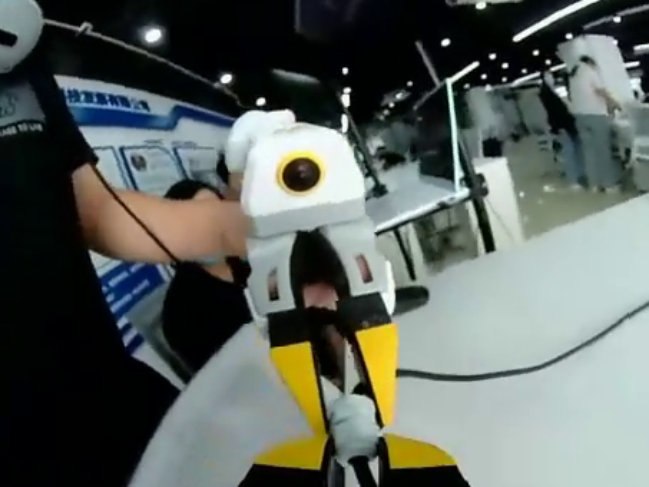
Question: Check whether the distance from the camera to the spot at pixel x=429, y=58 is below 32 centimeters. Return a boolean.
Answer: False

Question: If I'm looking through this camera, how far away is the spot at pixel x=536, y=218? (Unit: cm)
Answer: The depth is 238.6 centimeters.

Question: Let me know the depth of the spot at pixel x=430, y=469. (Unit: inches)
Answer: Roughly 2.6 inches from the viewpoint.

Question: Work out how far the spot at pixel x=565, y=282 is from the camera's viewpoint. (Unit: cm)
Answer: About 39.0 centimeters from the camera.

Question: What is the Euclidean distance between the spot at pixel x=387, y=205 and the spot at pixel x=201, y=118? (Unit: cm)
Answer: approx 270.7 centimeters

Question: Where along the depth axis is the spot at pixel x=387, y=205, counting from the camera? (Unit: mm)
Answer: Estimated at 753 millimeters.

